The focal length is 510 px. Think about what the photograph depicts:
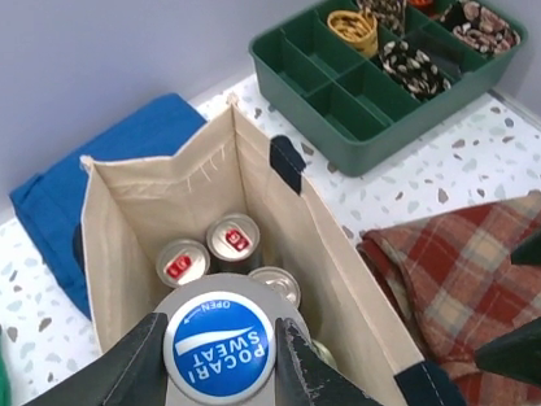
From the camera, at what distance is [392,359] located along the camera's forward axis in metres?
0.321

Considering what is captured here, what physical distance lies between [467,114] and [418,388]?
0.520 meters

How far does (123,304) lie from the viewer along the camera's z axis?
38.2 centimetres

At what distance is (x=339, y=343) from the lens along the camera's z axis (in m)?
0.410

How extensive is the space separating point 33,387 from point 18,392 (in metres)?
0.017

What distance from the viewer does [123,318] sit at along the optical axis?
375 millimetres

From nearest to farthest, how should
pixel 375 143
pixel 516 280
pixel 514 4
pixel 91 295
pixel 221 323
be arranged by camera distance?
1. pixel 221 323
2. pixel 91 295
3. pixel 516 280
4. pixel 375 143
5. pixel 514 4

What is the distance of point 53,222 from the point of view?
63.1 cm

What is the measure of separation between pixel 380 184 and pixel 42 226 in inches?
17.32

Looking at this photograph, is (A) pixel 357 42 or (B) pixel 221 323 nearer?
(B) pixel 221 323

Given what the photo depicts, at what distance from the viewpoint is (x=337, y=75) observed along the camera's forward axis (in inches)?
29.42

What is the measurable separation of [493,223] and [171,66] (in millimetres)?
468

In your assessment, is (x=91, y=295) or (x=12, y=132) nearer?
(x=91, y=295)

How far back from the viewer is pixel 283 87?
0.669m

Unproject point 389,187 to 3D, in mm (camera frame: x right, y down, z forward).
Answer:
(155, -19, 669)

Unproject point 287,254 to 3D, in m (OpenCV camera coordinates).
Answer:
(0.016, 0.051, 0.493)

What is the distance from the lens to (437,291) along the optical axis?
0.545 meters

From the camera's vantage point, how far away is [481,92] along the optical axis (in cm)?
73.5

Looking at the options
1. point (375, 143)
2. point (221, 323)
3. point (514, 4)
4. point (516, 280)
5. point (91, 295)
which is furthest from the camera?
point (514, 4)

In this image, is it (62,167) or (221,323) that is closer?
(221,323)

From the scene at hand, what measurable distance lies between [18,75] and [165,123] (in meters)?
0.194

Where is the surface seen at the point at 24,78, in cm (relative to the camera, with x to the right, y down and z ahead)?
(-28.7, -14.5, 58.7)

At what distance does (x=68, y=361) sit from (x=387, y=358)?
0.399m
